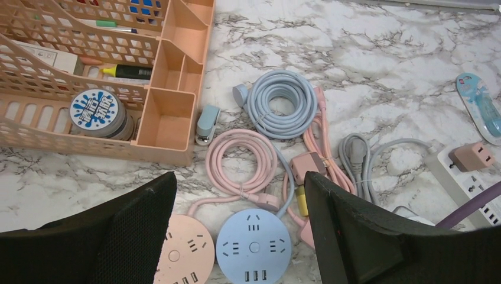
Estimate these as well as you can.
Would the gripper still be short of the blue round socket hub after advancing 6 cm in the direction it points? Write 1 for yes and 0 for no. 0
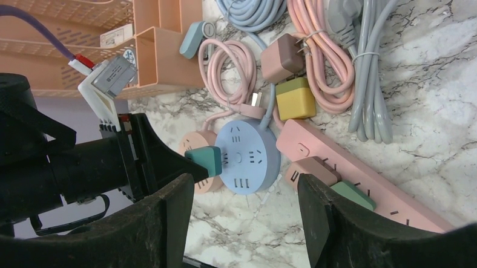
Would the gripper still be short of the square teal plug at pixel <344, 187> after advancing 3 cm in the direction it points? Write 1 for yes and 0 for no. 1
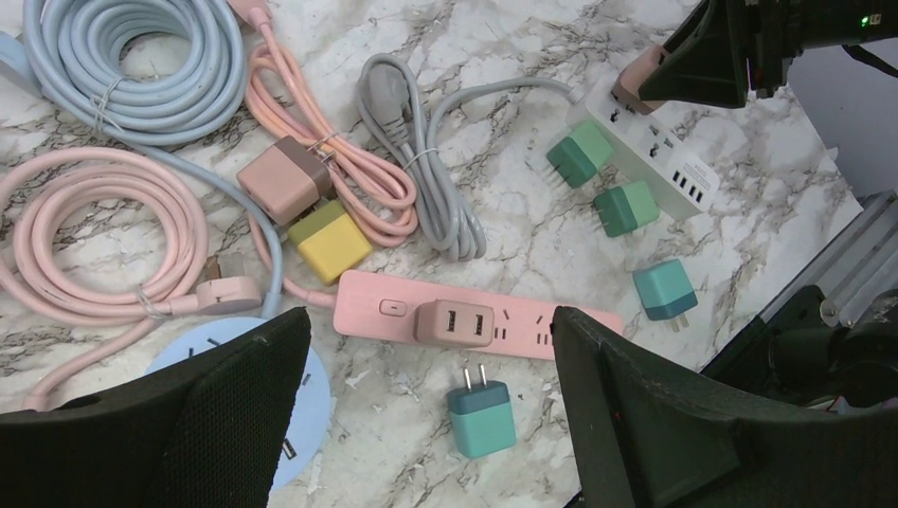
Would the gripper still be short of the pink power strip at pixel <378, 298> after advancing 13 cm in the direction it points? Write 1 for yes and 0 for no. 0
